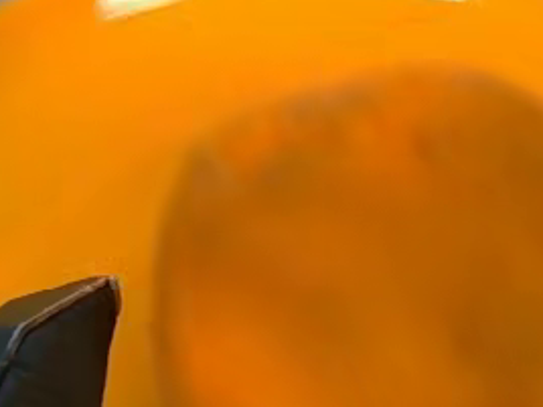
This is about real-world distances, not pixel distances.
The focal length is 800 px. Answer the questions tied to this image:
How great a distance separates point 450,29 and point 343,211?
0.104m

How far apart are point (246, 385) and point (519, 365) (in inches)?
1.12

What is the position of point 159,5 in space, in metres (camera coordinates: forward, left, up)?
(0.188, 0.025, 0.045)

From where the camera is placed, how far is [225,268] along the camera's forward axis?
0.298 feet

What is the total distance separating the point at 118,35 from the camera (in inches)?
7.25

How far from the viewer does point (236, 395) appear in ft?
0.274

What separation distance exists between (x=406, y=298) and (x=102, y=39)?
0.121m

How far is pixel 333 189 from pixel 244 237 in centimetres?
1.2

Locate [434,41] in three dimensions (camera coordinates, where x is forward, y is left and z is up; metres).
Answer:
(0.180, -0.037, 0.036)

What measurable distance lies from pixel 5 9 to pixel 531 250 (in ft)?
0.434

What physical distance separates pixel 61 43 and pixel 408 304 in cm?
12.2

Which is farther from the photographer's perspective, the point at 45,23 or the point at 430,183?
the point at 45,23

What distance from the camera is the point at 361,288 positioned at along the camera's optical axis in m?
0.086

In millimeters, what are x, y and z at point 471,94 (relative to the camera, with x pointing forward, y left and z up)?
(97, -24, 13)

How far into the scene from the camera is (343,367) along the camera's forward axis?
82mm

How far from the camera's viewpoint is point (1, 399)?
6.8 cm

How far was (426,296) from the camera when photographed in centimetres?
8.4

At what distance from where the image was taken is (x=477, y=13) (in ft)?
0.595

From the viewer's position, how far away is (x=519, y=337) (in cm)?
8.1
